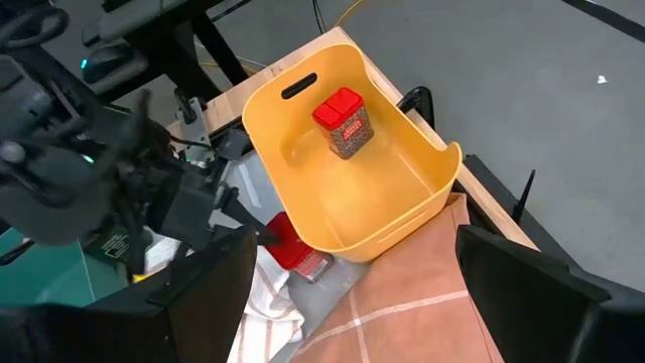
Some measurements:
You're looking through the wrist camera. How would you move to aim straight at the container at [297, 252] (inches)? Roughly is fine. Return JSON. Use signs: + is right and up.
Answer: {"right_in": -2, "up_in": -6}
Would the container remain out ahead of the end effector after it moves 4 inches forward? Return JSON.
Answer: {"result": true}
